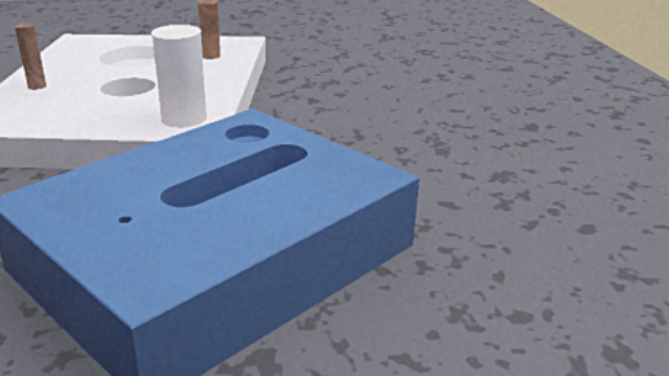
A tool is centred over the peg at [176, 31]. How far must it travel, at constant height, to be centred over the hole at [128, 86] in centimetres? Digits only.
6.4

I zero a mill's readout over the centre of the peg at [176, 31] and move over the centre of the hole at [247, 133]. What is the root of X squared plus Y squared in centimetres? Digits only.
6.5

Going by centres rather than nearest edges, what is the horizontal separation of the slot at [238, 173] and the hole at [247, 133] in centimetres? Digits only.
3.9

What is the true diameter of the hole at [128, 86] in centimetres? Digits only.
3.3

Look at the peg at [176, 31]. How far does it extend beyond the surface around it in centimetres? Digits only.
4.6

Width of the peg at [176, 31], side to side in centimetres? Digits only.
2.4

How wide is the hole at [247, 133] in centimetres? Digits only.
2.0

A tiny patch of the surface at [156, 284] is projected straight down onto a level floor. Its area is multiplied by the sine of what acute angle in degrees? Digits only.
90

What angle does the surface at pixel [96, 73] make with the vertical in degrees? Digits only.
90

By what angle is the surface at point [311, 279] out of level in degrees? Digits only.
90

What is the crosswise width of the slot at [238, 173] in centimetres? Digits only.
1.9

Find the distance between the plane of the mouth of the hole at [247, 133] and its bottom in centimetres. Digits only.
0.6

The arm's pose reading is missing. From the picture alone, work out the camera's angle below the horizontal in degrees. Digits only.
28

